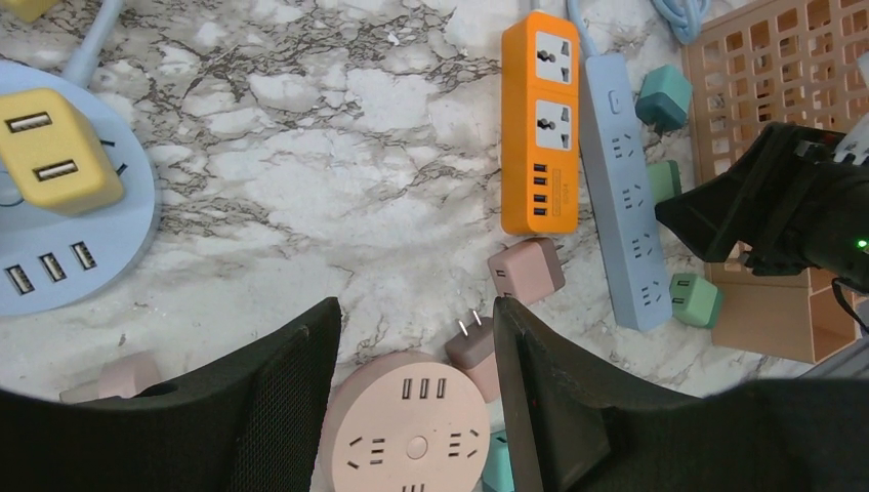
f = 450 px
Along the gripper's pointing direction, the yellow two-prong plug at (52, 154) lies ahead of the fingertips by two inches.
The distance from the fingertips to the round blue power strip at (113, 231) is six inches.
